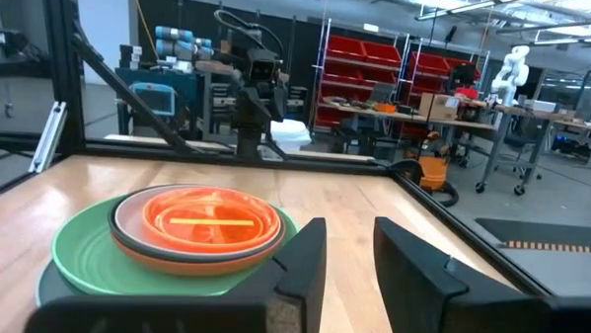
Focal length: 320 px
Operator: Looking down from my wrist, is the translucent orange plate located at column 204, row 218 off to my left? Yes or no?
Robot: Yes.
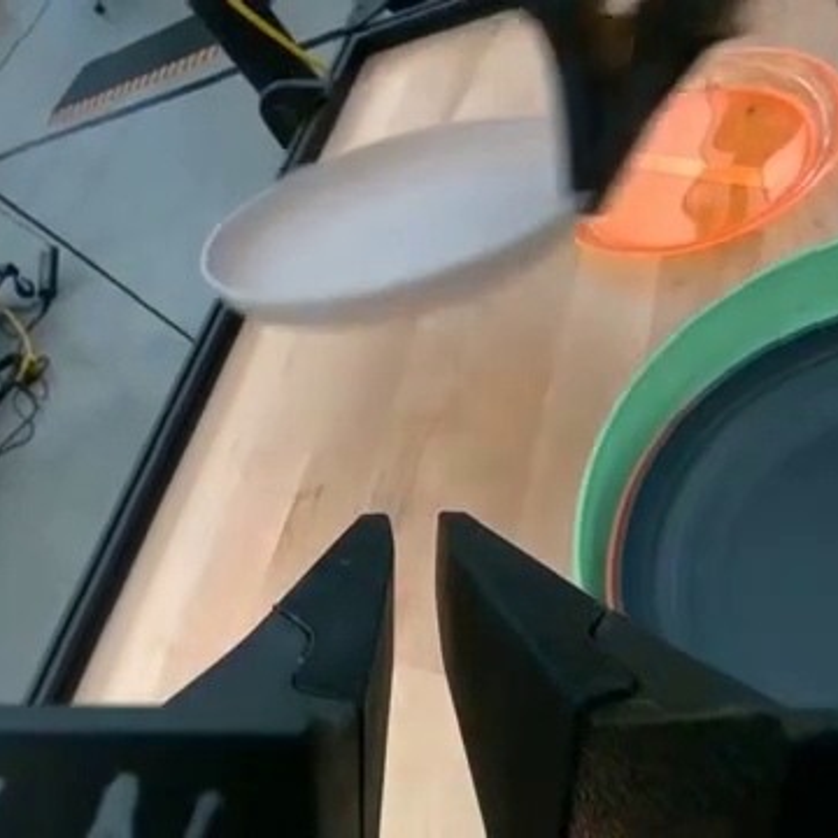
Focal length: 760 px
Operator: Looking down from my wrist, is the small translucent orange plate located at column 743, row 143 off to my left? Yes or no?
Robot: No.
